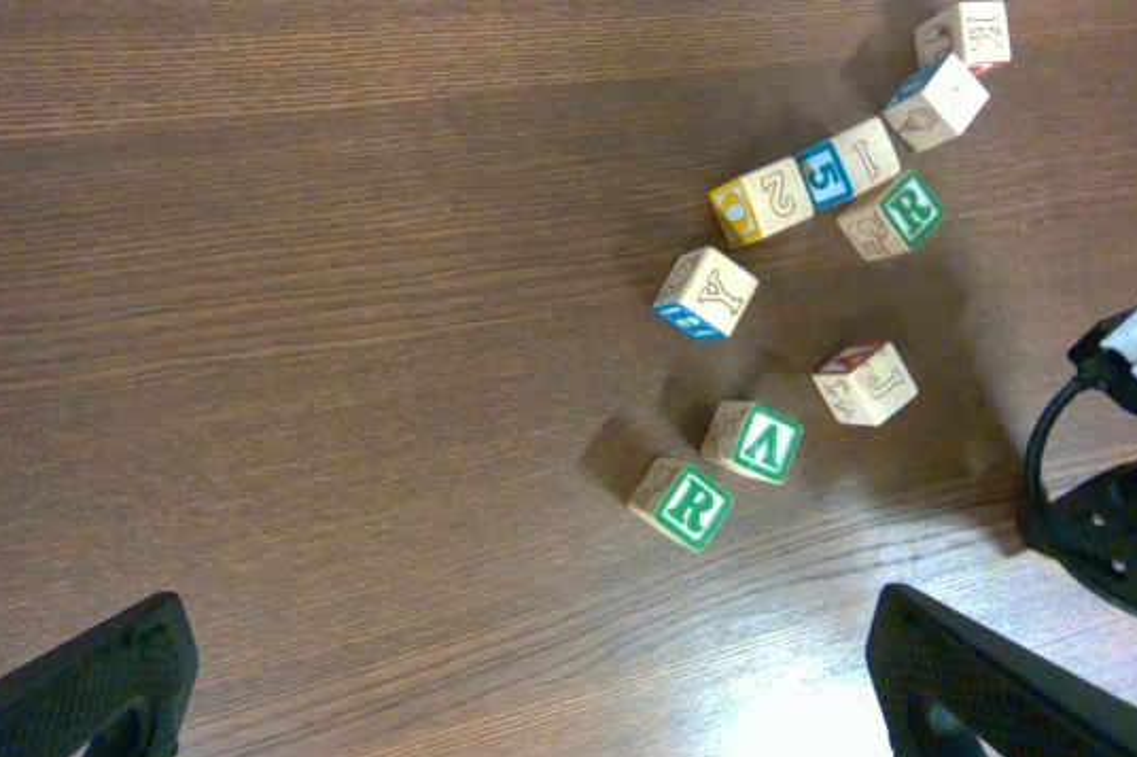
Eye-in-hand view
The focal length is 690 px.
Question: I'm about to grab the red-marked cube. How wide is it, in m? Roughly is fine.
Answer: 0.04 m

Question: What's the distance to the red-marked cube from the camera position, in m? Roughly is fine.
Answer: 0.33 m

